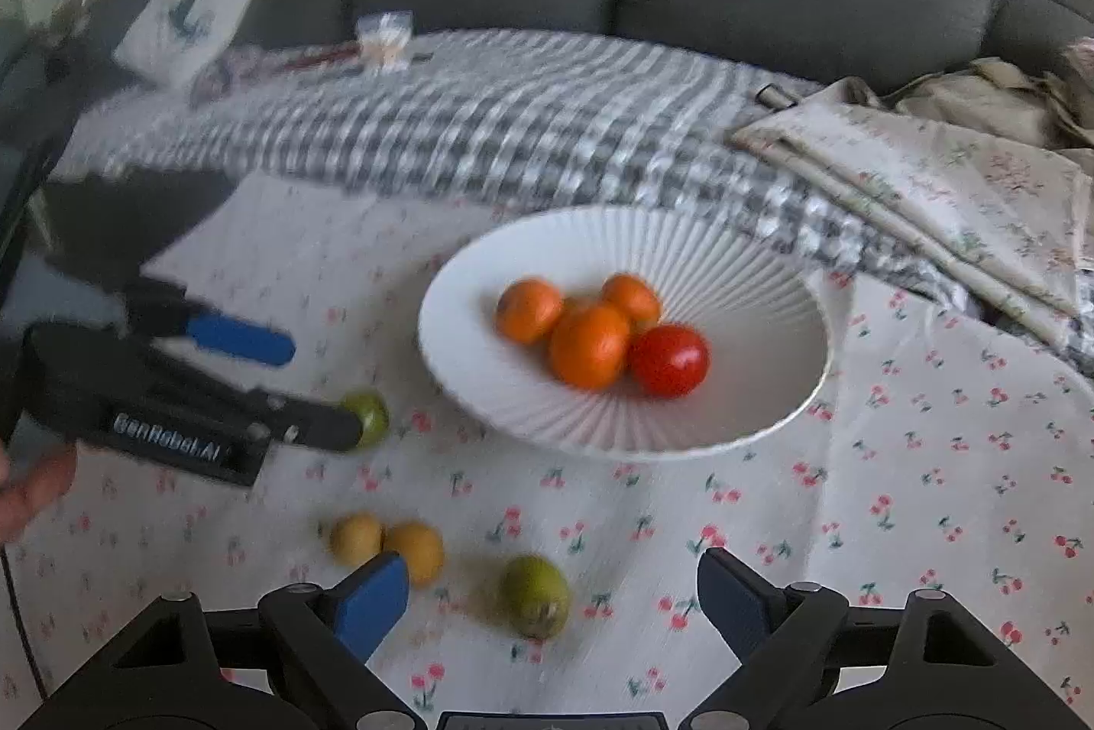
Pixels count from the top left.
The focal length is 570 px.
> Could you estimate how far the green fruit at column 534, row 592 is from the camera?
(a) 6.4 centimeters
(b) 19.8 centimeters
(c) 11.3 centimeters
b
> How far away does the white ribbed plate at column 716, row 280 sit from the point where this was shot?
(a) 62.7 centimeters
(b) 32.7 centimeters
b
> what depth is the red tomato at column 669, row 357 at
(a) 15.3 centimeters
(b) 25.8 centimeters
b
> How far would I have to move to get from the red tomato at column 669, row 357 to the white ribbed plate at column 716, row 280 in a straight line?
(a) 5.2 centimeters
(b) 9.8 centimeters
b
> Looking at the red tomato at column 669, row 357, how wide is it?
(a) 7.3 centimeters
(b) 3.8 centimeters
b
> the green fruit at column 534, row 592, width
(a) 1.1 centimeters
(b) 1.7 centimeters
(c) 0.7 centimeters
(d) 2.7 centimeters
d
